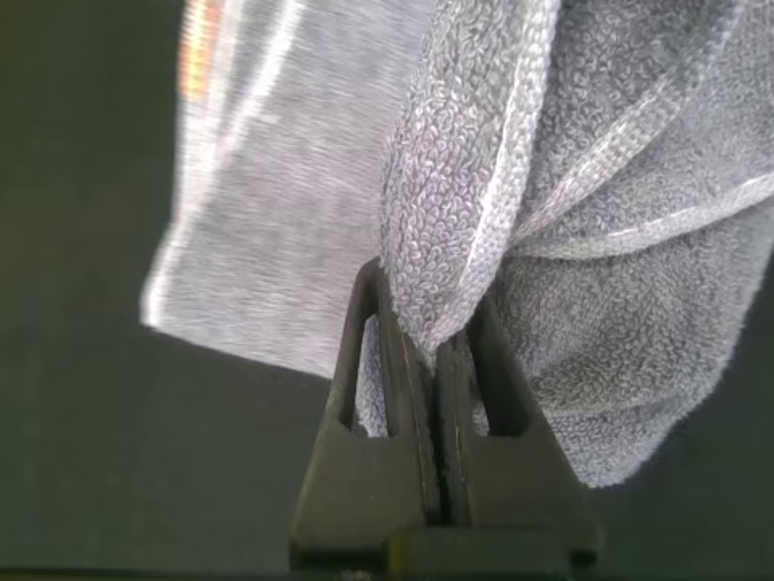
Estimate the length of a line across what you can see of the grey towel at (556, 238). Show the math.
True size ≈ 19.1 cm
Edge pixels: (172, 227), (771, 245)
Apparent size = √((771 - 172)² + (245 - 227)²) = 599 px
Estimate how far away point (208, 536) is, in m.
0.191
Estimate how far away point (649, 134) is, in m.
0.133
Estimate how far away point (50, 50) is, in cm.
17.3
